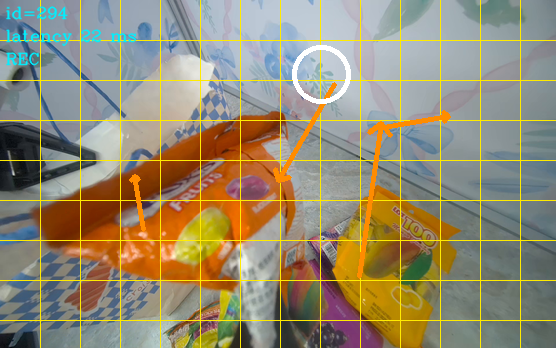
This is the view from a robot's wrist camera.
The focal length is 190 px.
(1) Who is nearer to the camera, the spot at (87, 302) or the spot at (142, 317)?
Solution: Looking at the spot at (87, 302) and the spot at (142, 317), the camera sits closer to the spot at (87, 302).
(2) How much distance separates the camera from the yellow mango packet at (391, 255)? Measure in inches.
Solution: The yellow mango packet at (391, 255) lies at roughly 10.8 inches from the camera.
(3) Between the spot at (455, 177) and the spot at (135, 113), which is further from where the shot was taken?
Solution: Checking the spot at (135, 113) against the spot at (455, 177), the farther from the camera turns out to be the spot at (455, 177).
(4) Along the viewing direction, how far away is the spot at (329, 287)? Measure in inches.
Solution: Looking through the camera, the spot at (329, 287) is about 11.1 inches away.
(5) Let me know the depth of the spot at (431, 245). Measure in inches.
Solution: The spot at (431, 245) sits 10.9 inches from the camera.
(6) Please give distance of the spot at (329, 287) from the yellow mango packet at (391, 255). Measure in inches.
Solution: A straight line from the spot at (329, 287) to the yellow mango packet at (391, 255) would be 3.8 inches long.
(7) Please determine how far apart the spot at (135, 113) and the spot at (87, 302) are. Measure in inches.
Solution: In the real scene, the spot at (135, 113) and the spot at (87, 302) are separated by 8.4 inches, point to point.
